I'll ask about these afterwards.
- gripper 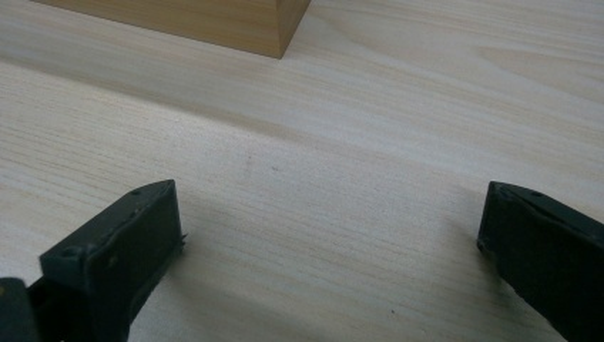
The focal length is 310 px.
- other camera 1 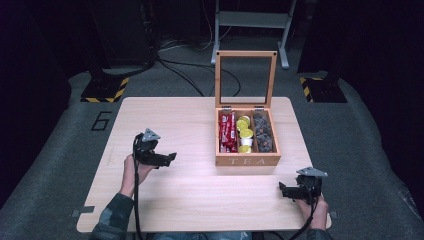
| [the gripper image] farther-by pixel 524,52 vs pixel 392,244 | 52 millimetres |
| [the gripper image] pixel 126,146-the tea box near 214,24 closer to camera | Pixel 126,146 |
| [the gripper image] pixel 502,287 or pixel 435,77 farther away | Pixel 435,77 |
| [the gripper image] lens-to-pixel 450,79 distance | 161 millimetres |
